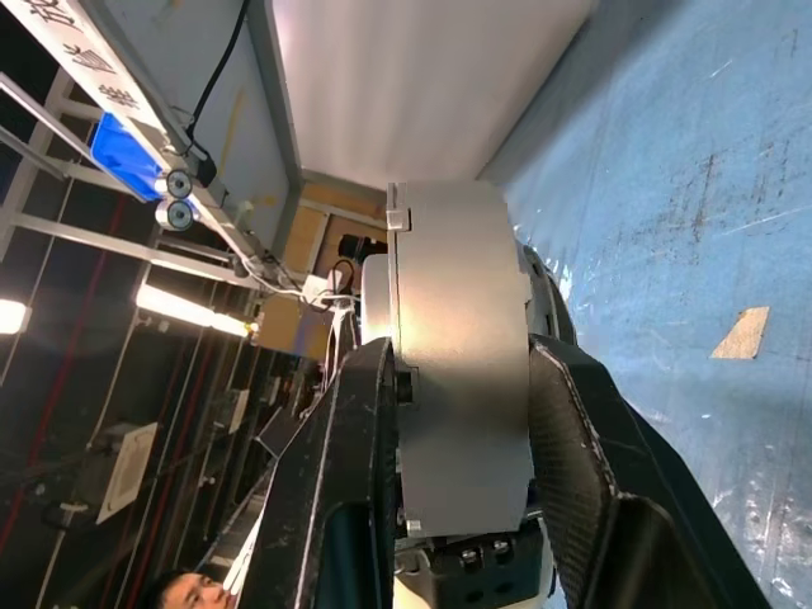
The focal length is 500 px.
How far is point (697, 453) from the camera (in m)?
0.237
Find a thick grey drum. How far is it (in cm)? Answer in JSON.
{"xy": [457, 369], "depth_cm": 9.0}
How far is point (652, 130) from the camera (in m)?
0.382
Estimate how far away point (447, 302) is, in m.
0.092
